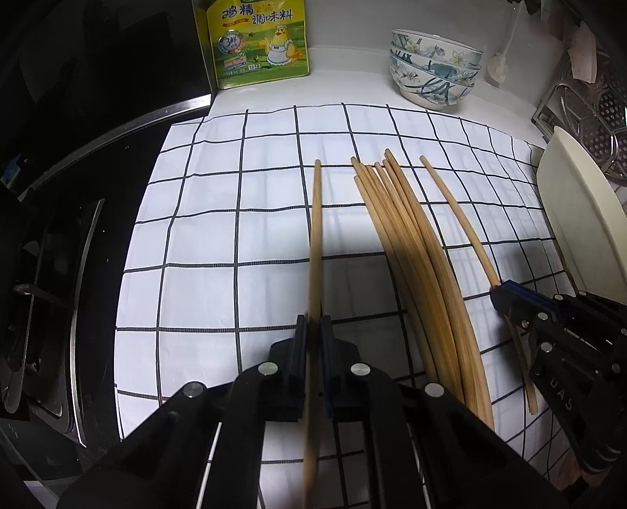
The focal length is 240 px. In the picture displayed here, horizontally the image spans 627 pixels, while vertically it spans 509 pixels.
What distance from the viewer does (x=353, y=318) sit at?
13.0cm

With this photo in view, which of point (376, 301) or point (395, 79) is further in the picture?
point (395, 79)

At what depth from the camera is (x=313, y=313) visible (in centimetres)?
12.7

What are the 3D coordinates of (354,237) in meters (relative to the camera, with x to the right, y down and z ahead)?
(0.027, -0.016, 0.151)

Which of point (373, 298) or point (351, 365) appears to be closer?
point (351, 365)

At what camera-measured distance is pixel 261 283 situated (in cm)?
13.5

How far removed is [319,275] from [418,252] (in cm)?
6.7

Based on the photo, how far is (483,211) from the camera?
167 millimetres

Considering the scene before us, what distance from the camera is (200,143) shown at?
17.4cm

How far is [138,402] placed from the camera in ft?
0.30

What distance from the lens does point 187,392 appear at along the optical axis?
0.206ft

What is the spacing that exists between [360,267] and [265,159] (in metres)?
0.11

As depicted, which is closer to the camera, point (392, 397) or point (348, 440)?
point (392, 397)

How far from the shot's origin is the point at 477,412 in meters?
0.10

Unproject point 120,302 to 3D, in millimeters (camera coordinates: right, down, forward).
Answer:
(-124, 26, 117)

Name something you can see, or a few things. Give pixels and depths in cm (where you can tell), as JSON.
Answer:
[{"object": "white basin", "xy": [580, 219]}, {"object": "chopstick", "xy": [316, 251], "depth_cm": 14.5}]

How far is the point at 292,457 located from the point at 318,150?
21.3 centimetres

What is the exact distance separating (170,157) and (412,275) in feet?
0.69
